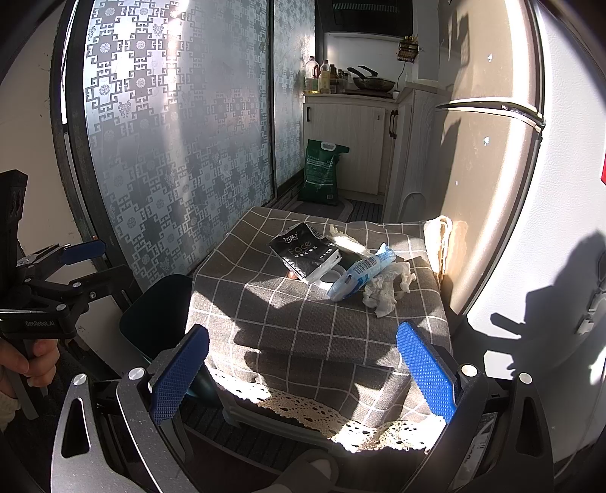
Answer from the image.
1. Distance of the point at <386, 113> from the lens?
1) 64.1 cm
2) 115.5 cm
2
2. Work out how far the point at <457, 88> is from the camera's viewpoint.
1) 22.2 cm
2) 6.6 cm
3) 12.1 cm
1
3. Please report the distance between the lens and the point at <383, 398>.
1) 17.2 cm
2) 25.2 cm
1
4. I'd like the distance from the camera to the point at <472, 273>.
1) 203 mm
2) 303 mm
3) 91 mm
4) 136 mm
1
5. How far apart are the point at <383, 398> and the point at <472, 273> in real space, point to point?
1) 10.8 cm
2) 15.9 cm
2
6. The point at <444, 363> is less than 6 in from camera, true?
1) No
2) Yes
2
